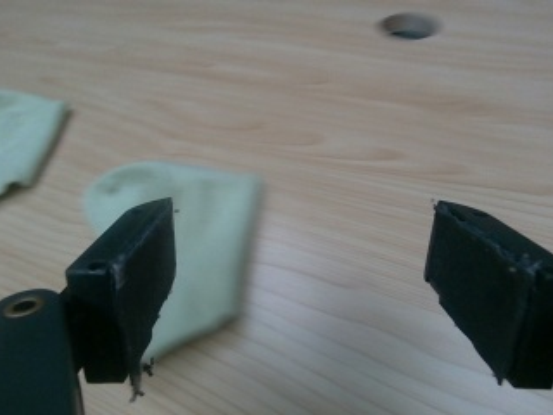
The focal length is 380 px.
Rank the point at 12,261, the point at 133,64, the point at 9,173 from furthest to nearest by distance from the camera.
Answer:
the point at 133,64, the point at 9,173, the point at 12,261

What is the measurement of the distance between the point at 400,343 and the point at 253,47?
267 millimetres

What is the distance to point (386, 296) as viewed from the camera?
17.2 cm

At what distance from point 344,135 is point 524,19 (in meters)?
0.215

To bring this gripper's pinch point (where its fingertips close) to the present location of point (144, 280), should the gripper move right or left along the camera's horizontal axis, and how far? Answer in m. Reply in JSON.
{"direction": "left", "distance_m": 0.033}

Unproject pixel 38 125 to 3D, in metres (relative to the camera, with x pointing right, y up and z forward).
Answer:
(-0.166, 0.058, 0.256)

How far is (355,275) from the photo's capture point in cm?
18.0

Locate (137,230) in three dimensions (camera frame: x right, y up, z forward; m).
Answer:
(-0.030, -0.005, 0.079)

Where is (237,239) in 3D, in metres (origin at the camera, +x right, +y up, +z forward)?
(-0.021, -0.017, 0.198)

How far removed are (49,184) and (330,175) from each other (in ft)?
0.583

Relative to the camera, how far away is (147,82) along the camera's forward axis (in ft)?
0.995

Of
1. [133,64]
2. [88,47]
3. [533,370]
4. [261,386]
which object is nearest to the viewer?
[533,370]

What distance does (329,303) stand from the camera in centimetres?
17.2

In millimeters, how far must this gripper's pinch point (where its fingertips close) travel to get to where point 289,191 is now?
106

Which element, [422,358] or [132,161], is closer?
[422,358]

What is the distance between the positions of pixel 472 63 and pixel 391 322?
22.3 centimetres

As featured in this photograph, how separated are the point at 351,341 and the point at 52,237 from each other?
0.170 m

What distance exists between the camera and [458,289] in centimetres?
8.8

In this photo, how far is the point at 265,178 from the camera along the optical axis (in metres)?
0.225

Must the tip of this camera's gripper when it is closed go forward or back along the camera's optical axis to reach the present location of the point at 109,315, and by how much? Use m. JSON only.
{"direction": "back", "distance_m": 0.047}

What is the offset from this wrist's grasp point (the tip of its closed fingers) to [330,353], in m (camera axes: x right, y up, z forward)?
(0.018, -0.055, 0.045)

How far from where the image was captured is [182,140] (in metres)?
0.252

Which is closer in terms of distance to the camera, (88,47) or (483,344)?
(483,344)

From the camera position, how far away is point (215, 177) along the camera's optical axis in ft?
0.748

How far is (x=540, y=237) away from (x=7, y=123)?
34.0 cm

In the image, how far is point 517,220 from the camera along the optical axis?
7.66 inches

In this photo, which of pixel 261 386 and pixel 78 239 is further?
pixel 78 239
